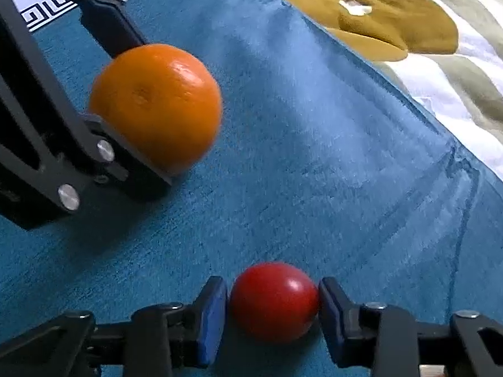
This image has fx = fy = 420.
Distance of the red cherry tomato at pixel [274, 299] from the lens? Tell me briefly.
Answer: 13.2 cm or so.
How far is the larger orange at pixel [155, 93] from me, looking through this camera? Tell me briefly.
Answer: Maybe 15.0 cm.
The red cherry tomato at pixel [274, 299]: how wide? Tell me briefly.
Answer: Something like 2.9 cm.
